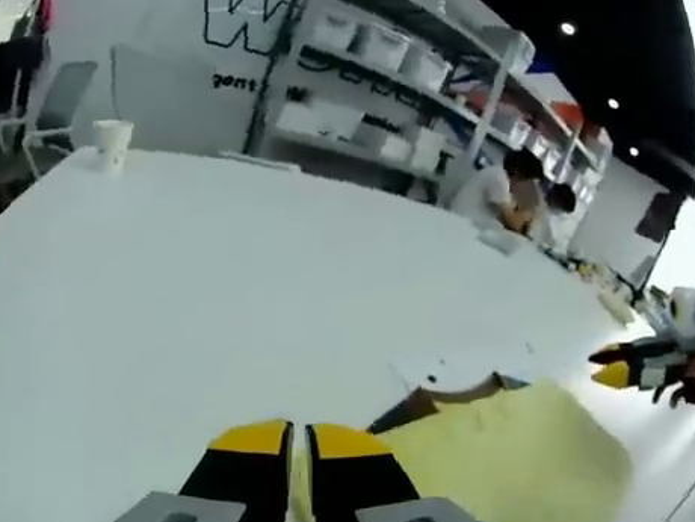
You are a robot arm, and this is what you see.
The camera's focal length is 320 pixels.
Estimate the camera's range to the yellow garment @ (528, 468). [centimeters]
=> 20.5 cm
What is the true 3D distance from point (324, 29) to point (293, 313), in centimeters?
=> 180.1 cm
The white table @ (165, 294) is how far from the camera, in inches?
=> 9.7 in
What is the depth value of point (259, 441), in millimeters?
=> 86 mm
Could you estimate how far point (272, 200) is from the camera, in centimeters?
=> 52.3 cm
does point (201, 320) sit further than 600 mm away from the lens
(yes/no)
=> no
